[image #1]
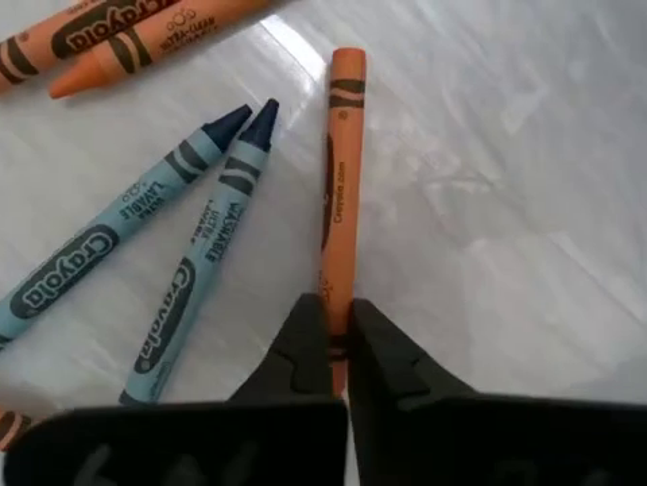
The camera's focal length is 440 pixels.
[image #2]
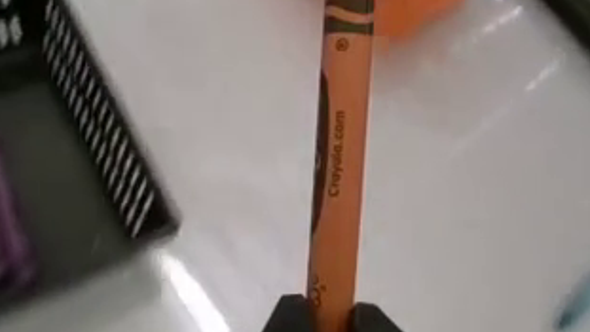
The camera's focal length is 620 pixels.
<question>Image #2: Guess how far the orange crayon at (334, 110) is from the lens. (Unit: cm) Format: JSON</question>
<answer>{"result_cm": 10}</answer>
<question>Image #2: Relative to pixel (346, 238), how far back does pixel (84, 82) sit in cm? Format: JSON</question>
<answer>{"result_cm": 19}</answer>
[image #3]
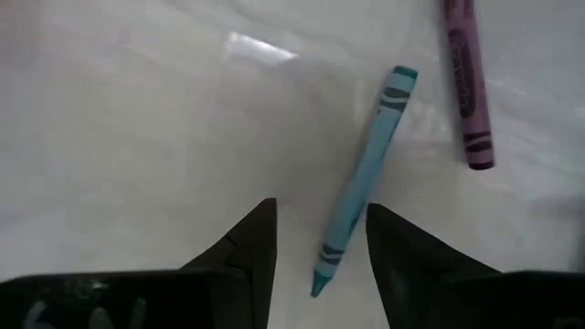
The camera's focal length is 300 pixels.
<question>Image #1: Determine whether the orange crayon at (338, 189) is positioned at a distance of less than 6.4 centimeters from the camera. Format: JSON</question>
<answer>{"result": false}</answer>
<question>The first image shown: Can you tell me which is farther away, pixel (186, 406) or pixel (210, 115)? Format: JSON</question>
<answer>{"result": "pixel (210, 115)"}</answer>
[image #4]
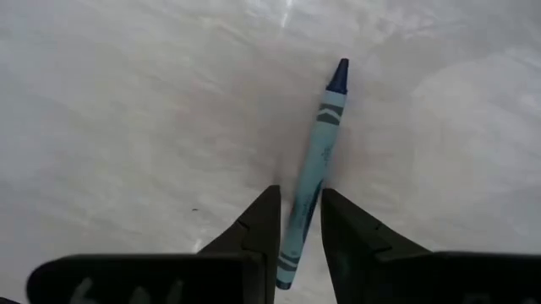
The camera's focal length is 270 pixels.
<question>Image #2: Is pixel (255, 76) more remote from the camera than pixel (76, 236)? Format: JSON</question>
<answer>{"result": true}</answer>
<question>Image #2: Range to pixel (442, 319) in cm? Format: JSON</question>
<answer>{"result_cm": 32}</answer>
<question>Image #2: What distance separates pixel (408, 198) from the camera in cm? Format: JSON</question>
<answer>{"result_cm": 35}</answer>
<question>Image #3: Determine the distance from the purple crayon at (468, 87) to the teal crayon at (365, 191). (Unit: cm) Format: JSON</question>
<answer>{"result_cm": 5}</answer>
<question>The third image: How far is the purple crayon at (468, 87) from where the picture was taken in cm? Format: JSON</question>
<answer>{"result_cm": 10}</answer>
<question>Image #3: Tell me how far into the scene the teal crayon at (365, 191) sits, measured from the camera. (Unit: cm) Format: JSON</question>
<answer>{"result_cm": 11}</answer>
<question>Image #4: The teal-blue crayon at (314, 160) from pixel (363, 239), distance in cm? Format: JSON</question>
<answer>{"result_cm": 3}</answer>
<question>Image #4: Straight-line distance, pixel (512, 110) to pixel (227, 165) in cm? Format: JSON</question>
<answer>{"result_cm": 9}</answer>
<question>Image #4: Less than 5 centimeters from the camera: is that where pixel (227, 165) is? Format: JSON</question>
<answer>{"result": false}</answer>
